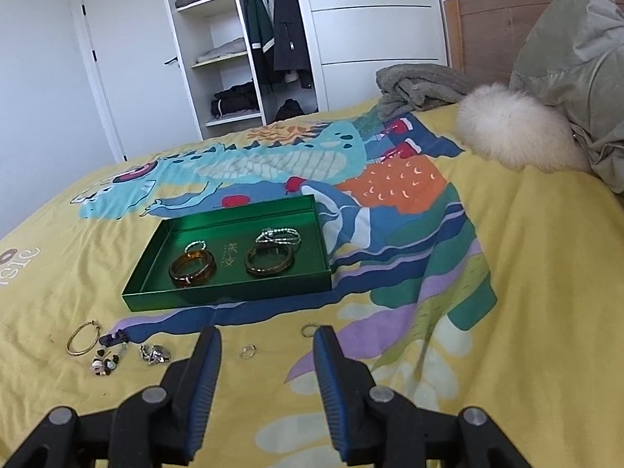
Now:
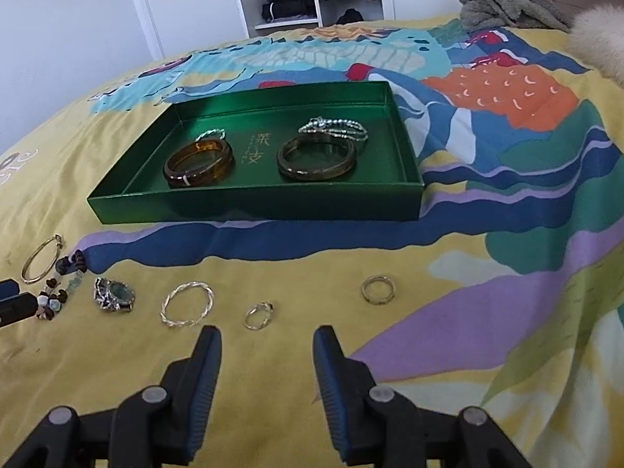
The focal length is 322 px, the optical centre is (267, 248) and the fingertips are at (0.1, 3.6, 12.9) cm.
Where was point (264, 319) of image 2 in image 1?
[251, 353]
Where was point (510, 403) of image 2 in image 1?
[384, 372]
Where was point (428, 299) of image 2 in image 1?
[337, 329]
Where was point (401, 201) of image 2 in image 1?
[321, 280]
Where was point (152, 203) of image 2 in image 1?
[168, 297]
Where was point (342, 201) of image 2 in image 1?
[287, 285]
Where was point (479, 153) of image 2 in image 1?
[372, 240]
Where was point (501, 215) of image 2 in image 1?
[382, 277]
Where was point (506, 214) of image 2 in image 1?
[385, 276]
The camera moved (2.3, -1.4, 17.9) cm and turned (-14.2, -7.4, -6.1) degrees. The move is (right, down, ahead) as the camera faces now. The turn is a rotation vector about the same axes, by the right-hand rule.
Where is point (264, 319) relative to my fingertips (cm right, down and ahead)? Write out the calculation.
Same point in image 1: (251, 353)
Lens distortion: too large to triangulate
Depth by eye ≈ 19.4 cm
Right of the camera = (x - centre x) * depth / focal length = (264 - 267) * 19.4 / 322 = -0.2 cm
Down from the camera = (y - centre y) * depth / focal length = (319 - 248) * 19.4 / 322 = 4.3 cm
From the fingertips = (right, down, depth) - fingertips = (-0.2, 4.3, 19.4) - (0.1, 3.6, 12.9) = (-0.3, 0.7, 6.5) cm
Is that point where the fingertips would close? no
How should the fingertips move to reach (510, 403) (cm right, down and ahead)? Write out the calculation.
Same point in image 1: (384, 372)
Lens distortion: too large to triangulate
Depth by eye ≈ 11.3 cm
Right of the camera ≈ 12.2 cm
Down from the camera ≈ 7.8 cm
From the fingertips = (right, down, depth) - fingertips = (12.2, 7.8, 11.3) - (0.1, 3.6, 12.9) = (12.1, 4.2, -1.6) cm
Is that point where the fingertips would close? no
